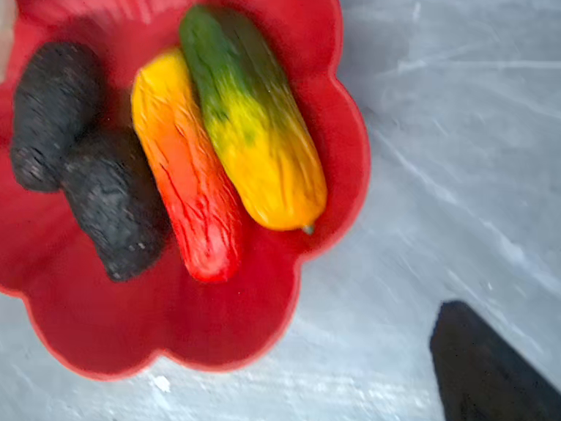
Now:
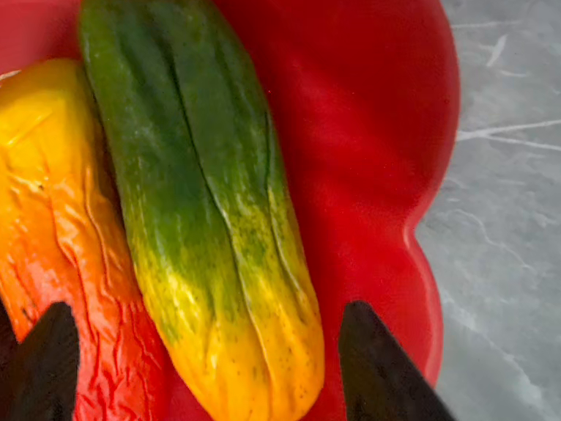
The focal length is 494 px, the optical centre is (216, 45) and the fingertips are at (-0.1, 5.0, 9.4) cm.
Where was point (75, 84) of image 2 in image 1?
[178, 54]
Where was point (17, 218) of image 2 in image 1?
[156, 115]
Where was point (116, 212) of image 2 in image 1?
[199, 110]
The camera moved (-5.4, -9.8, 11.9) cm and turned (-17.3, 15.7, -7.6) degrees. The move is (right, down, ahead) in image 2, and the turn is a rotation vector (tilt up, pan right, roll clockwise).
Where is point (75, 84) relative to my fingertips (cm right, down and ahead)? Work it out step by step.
Same point in image 1: (178, 54)
Lens distortion: small
Without the rotation = (178, 54) rotated by (17.3, -15.7, 7.6) degrees = (39, -120)
Shift in y = -120 - 84 = -204 px
Pixels from centre = -120 - 45 = -165 px
Depth = (focal length × move down - pixels from centre × move ahead) / shift = (494 × (-9.8) - (-165) × 11.9) / (-204) = (-4841.2 - (-1963.5)) / (-204) = -2877.7 / (-204) = 14.1 cm
Right of the camera = (x - centre x) × depth / focal length = (75 - 216) × 14.1 / 494 = -4.0 cm
Down from the camera = (y - centre y) × depth / focal length = (84 - 45) × 14.1 / 494 = 1.1 cm
Offset = (right, down, depth) - fingertips = (-4.0, 1.1, 14.1) - (-0.1, 5.0, 9.4) = (-3.9, -3.9, 4.7) cm
Between the fingers? no
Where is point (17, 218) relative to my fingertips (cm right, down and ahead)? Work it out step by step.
Same point in image 1: (156, 115)
Lens distortion: small
Without the rotation = (156, 115) rotated by (17.3, -15.7, 7.6) degrees = (9, -55)
Shift in y = -55 - 218 = -273 px
Pixels from centre = -55 - 45 = -100 px
Depth = (focal length × move down - pixels from centre × move ahead) / shift = (494 × (-9.8) - (-100) × 11.9) / (-273) = (-4841.2 - (-1190)) / (-273) = -3651.2 / (-273) = 13.4 cm
Right of the camera ≈ -5.4 cm
Down from the camera ≈ 4.4 cm
Offset = (right, down, depth) - fingertips = (-5.4, 4.4, 13.4) - (-0.1, 5.0, 9.4) = (-5.3, -0.6, 4.0) cm
Between the fingers? no
